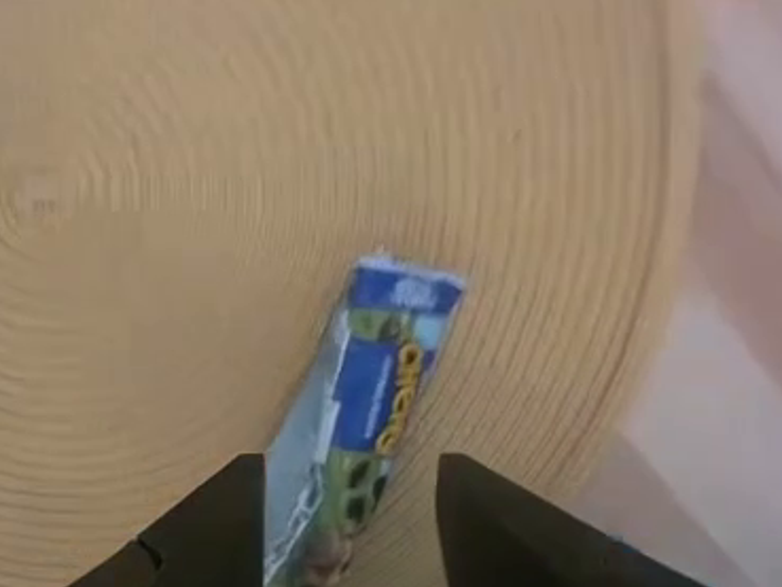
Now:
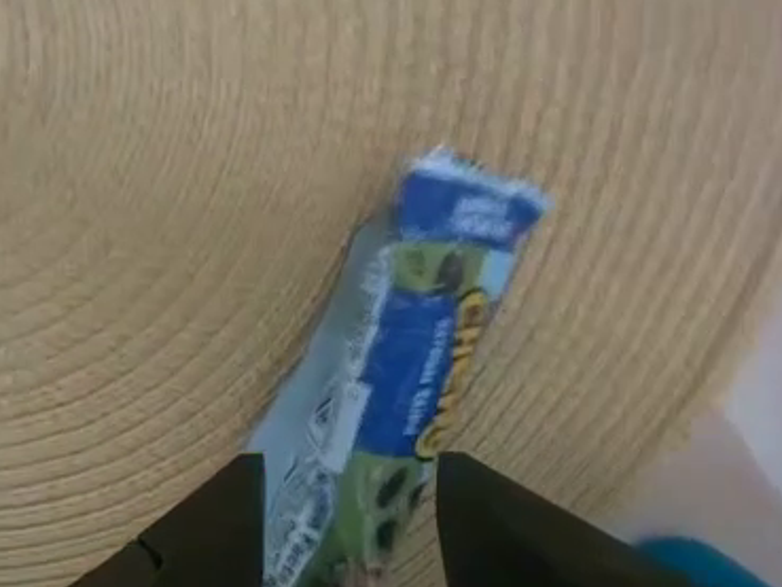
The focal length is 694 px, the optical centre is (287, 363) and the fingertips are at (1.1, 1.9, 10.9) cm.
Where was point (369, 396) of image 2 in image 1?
[339, 410]
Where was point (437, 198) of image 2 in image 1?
[381, 280]
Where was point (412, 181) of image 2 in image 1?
[360, 270]
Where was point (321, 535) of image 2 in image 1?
[313, 510]
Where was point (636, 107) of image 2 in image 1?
[525, 218]
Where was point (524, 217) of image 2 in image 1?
[446, 293]
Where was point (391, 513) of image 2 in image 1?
[359, 493]
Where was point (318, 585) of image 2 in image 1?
[309, 547]
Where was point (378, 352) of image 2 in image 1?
[343, 381]
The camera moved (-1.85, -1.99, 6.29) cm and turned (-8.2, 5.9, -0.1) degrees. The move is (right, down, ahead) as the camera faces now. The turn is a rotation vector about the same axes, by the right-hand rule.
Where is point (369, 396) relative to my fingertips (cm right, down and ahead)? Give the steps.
In image 1: (339, 410)
Lens distortion: small
Without the rotation = (339, 410) rotated by (8.2, -5.9, 0.1) degrees = (267, 310)
Shift in x = 267 - 369 = -102 px
Pixels from centre = 267 - 287 = -20 px
Depth = (focal length · move right - pixels from centre · move ahead) / shift = (694 · (-1.85) - (-20) · 6.29) / (-102) = (-1283.9 - (-125.8)) / (-102) = -1158.1 / (-102) = 11.4 cm
Right of the camera = (x - centre x) · depth / focal length = (369 - 287) · 11.4 / 694 = 1.3 cm
Down from the camera = (y - centre y) · depth / focal length = (396 - 363) · 11.4 / 694 = 0.5 cm
Offset = (right, down, depth) - fingertips = (1.3, 0.5, 11.4) - (1.1, 1.9, 10.9) = (0.2, -1.4, 0.5) cm
Would the fingertips close on that exact spot? maybe
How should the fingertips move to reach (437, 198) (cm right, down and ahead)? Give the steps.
In image 1: (381, 280)
Lens distortion: small
Without the rotation = (381, 280) rotated by (8.2, -5.9, 0.1) degrees = (311, 178)
Shift in x = 311 - 437 = -126 px
Pixels from centre = 311 - 287 = 24 px
Depth = (focal length · move right - pixels from centre · move ahead) / shift = (694 · (-1.85) - 24 · 6.29) / (-126) = (-1283.9 - 150.96) / (-126) = -1434.86 / (-126) = 11.4 cm
Right of the camera = (x - centre x) · depth / focal length = (437 - 287) · 11.4 / 694 = 2.5 cm
Down from the camera = (y - centre y) · depth / focal length = (198 - 363) · 11.4 / 694 = -2.7 cm
Offset = (right, down, depth) - fingertips = (2.5, -2.7, 11.4) - (1.1, 1.9, 10.9) = (1.4, -4.6, 0.5) cm
Would the fingertips close on that exact spot? no
